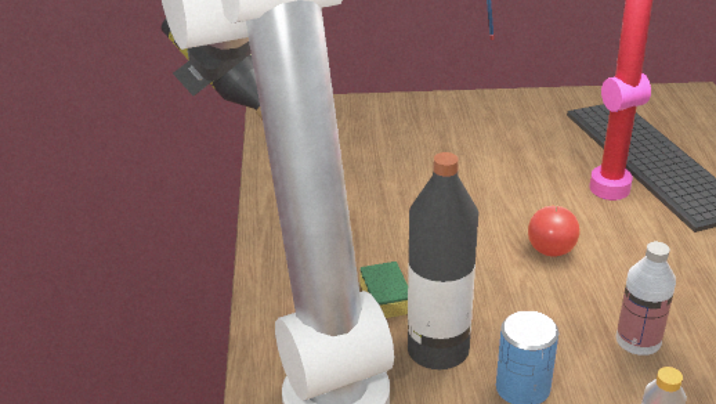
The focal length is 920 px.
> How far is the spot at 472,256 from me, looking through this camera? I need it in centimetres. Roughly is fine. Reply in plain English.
In this image, the depth of the spot at 472,256 is roughly 116 cm.
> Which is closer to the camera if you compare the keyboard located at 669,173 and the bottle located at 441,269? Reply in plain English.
Measured from the camera, the closer of the keyboard located at 669,173 and the bottle located at 441,269 is the bottle.
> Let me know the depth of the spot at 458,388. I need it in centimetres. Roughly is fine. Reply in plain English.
In this image, the depth of the spot at 458,388 is roughly 121 cm.
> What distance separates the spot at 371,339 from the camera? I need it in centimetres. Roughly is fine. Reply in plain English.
The camera's distance to the spot at 371,339 comes out to 110 cm.
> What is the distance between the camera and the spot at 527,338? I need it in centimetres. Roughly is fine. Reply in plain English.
The spot at 527,338 sits 113 cm from the camera.
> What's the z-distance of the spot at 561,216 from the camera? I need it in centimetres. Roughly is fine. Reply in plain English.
In this image, the depth of the spot at 561,216 is roughly 141 cm.
